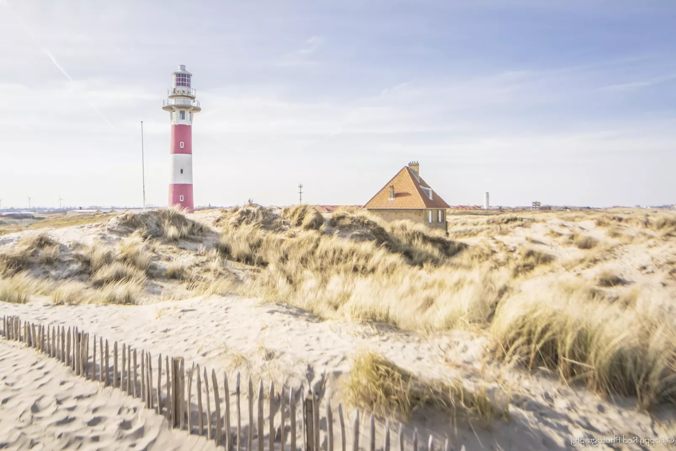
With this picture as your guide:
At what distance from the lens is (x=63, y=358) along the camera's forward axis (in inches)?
203

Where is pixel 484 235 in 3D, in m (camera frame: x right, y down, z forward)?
(10.54, 0.74, 26.89)

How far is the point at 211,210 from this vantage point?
22672mm

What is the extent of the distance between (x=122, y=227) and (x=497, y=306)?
14.1 metres

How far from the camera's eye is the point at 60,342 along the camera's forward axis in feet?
17.6

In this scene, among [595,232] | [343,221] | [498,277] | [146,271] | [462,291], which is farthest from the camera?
[595,232]

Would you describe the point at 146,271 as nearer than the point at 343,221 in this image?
Yes

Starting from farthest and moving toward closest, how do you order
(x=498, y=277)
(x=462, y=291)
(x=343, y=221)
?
(x=343, y=221) > (x=498, y=277) > (x=462, y=291)

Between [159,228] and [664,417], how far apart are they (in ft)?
51.4

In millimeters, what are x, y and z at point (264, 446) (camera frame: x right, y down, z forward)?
(-661, 1998, 3379)

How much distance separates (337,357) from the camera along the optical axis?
15.8 ft

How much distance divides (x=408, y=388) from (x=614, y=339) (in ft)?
7.80

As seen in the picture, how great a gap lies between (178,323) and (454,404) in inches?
192

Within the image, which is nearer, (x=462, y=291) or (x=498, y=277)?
(x=462, y=291)

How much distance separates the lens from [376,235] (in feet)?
57.0

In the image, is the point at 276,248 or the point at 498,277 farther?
the point at 276,248

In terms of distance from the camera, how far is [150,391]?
13.0ft

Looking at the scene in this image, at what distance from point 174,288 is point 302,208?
8.68 metres

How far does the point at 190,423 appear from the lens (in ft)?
11.9

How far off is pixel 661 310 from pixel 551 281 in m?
2.81

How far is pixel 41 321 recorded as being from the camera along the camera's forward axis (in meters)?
7.04

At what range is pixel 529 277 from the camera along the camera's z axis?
13469 mm

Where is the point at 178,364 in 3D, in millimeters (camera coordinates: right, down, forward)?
(-1582, 1374, 3697)
